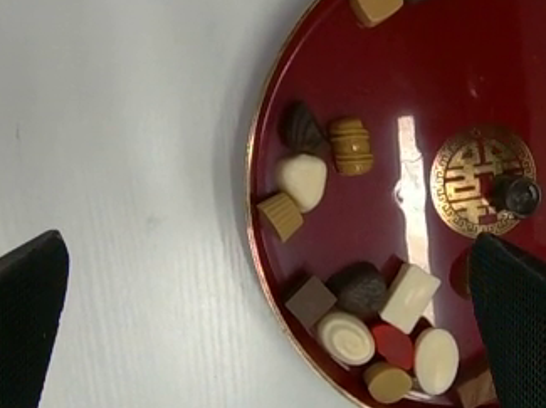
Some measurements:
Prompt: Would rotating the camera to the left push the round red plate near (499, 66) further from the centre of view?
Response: yes

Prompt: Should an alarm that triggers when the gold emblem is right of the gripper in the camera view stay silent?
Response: no

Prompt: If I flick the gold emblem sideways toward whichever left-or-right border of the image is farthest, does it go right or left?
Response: left

